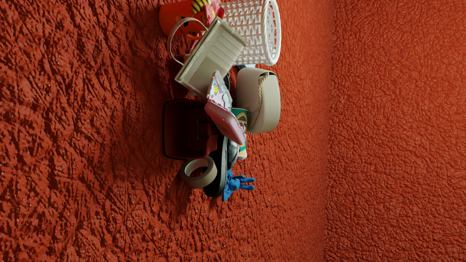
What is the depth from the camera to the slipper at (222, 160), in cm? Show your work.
Edge pixels: (228, 139), (207, 196)
Actual size across the line of sight ≈ 17.2 cm
Apparent size = sqrt((228 - 207)^2 + (196 - 139)^2) = 61 px
Focal length ≈ 330 px
Depth = focal length * actual size / apparent size = 330 * 17.2 / 61 = 93.0 cm
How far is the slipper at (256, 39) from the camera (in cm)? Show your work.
Edge pixels: (266, 11), (266, 65)
Actual size across the line of sight ≈ 18.8 cm
Apparent size = 65 - 11 = 54 px
Depth = focal length * actual size / apparent size = 330 * 18.8 / 54 = 114.9 cm
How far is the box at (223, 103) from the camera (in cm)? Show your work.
Edge pixels: (213, 73), (242, 144)
Actual size across the line of sight ≈ 18.6 cm
Apparent size = sqrt((242 - 213)^2 + (144 - 73)^2) = 77 px
Depth = focal length * actual size / apparent size = 330 * 18.6 / 77 = 79.7 cm
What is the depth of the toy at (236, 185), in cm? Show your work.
Edge pixels: (224, 188), (254, 188)
Actual size across the line of sight ≈ 9.9 cm
Apparent size = 254 - 224 = 30 px
Depth = focal length * actual size / apparent size = 330 * 9.9 / 30 = 108.9 cm
